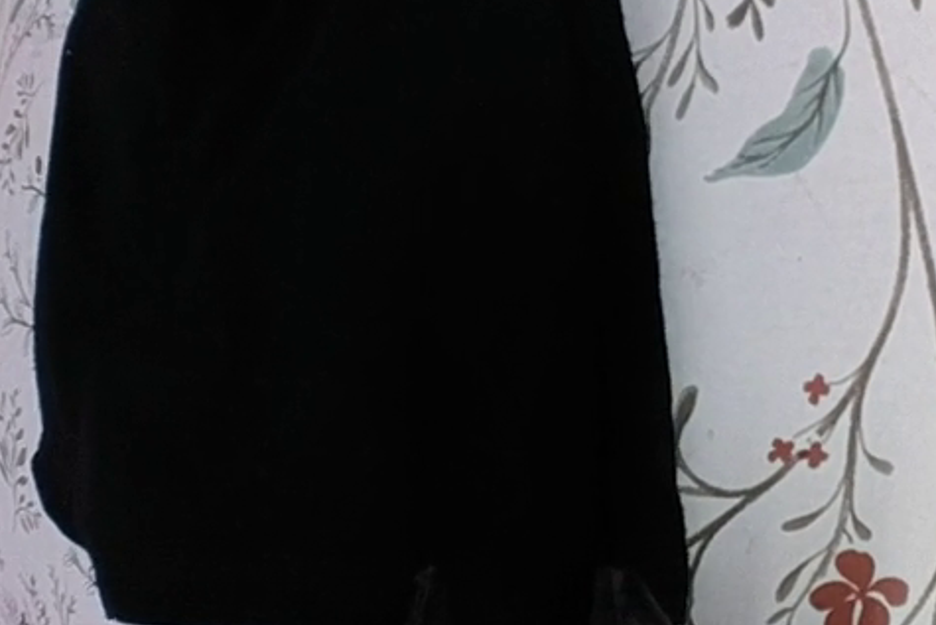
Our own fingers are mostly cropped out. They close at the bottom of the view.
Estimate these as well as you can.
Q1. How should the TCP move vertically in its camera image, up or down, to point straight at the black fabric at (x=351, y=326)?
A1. It's up.

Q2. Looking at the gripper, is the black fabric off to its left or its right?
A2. Looks like left.

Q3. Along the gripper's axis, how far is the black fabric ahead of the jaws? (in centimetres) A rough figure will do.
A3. Approximately 4 cm.

